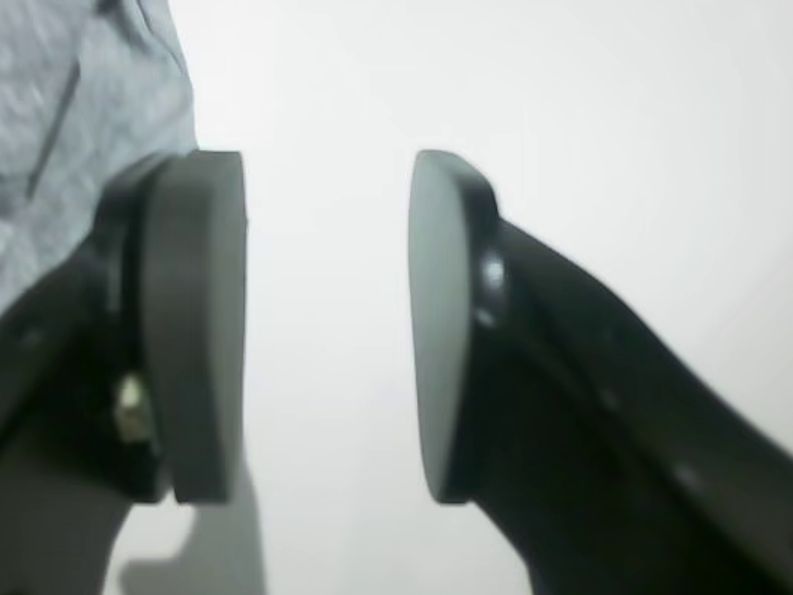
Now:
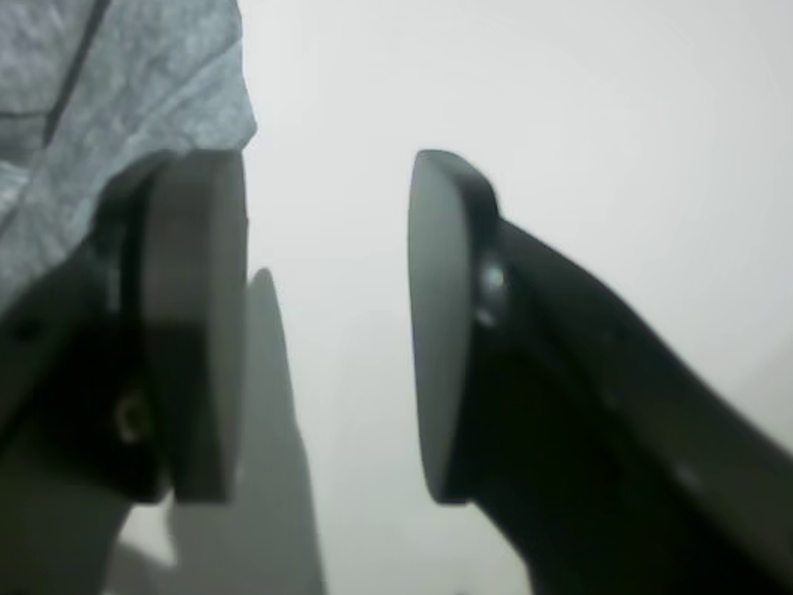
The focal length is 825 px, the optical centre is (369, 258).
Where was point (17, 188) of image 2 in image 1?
[4, 240]
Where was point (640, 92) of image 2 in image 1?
[538, 139]
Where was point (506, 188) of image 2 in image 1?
hidden
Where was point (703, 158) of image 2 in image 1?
[595, 193]
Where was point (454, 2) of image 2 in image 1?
[374, 69]
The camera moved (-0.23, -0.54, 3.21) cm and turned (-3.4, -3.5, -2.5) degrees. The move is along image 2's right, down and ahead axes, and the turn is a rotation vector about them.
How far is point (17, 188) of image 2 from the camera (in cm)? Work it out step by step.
In image 1: (4, 240)
Lens distortion: small
With the camera's turn undone = (4, 240) rotated by (3.4, 3.5, 2.5) degrees = (64, 177)
Disparity in x = 64 - 17 = 47 px
Pixels from centre = 64 - 369 = -305 px
Depth = (focal length · move right - pixels from centre · move ahead) / disparity = (825 · (-0.23) - (-305) · 3.21) / 47 = (-189.75 - (-979.05)) / 47 = 789.3 / 47 = 16.8 cm
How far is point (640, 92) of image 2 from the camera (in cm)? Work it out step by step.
In image 1: (538, 139)
Lens distortion: small
With the camera's turn undone = (538, 139) rotated by (3.4, 3.5, 2.5) degrees = (600, 95)
Disparity in x = 600 - 640 = -40 px
Pixels from centre = 600 - 369 = 231 px
Depth = (focal length · move right - pixels from centre · move ahead) / disparity = (825 · (-0.23) - 231 · 3.21) / (-40) = (-189.75 - 741.51) / (-40) = -931.26 / (-40) = 23.3 cm
